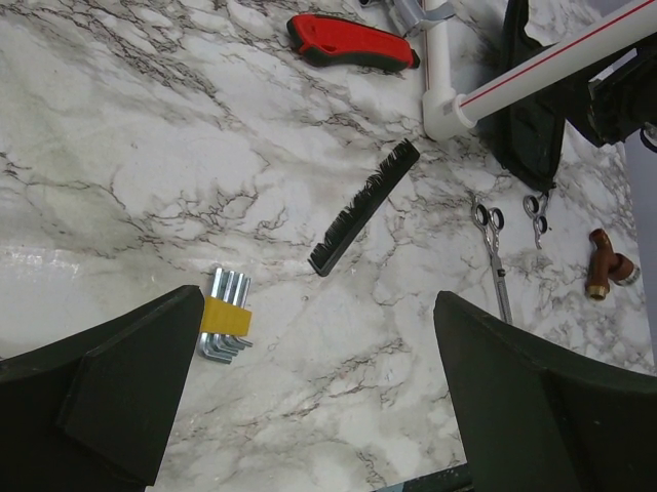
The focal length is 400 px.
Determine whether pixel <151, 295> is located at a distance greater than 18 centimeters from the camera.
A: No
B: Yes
B
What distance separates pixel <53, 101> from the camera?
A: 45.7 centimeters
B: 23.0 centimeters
B
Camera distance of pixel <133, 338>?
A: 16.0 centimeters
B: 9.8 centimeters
B
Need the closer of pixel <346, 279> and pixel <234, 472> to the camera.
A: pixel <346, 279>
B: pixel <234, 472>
B
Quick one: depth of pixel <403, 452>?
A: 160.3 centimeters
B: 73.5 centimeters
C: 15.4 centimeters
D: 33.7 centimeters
D
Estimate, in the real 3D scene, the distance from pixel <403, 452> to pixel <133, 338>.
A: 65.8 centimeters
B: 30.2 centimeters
B
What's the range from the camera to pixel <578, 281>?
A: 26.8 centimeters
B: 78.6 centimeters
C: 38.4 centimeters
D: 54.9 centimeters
D
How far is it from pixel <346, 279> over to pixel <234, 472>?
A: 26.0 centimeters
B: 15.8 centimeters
B
